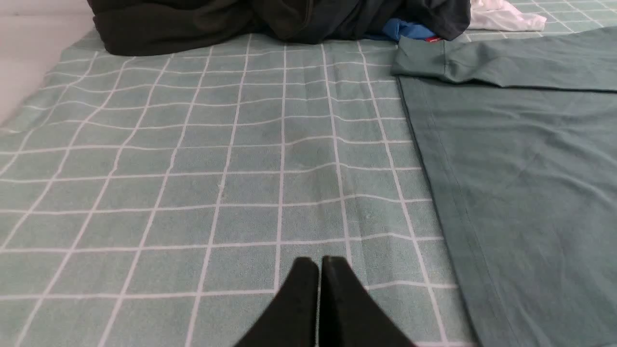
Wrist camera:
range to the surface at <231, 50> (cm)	56
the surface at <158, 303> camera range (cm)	27
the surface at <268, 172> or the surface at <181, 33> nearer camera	surface at <268, 172>
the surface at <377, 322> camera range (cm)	8
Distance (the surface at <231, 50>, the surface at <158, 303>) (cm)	38
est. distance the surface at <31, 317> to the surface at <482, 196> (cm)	31
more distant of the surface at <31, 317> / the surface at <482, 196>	surface at <482, 196>
